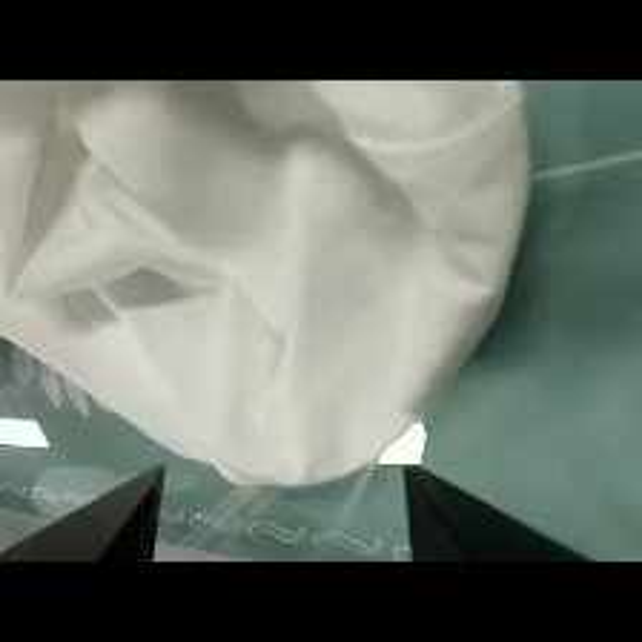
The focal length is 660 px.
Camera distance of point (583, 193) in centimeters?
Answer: 14
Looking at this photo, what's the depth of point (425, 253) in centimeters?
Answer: 17
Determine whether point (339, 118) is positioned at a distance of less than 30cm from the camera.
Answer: Yes
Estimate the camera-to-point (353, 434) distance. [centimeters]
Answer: 20
